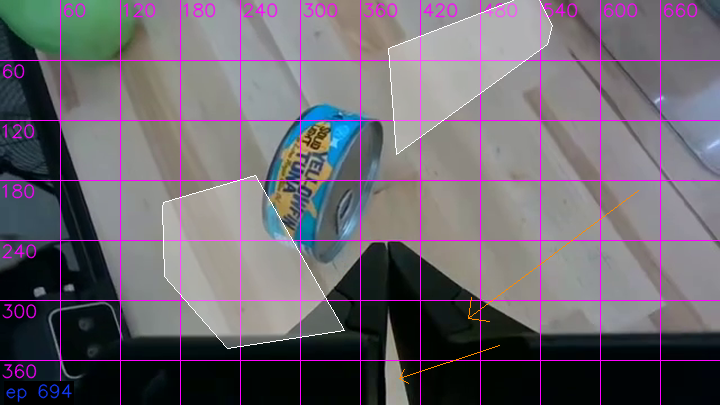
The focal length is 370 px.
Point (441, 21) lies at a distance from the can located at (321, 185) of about 174 millimeters.
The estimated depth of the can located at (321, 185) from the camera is 169 millimeters.
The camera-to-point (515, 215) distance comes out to 234 millimeters.
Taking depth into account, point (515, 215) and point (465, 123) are 70 millimeters apart.
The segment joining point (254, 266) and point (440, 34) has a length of 211 millimeters.
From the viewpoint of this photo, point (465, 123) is 249 millimeters away.
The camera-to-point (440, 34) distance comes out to 263 millimeters.
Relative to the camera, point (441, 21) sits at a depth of 264 millimeters.
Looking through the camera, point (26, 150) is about 901 millimeters away.
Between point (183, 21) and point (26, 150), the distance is 913 millimeters.
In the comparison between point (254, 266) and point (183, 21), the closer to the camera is point (254, 266).
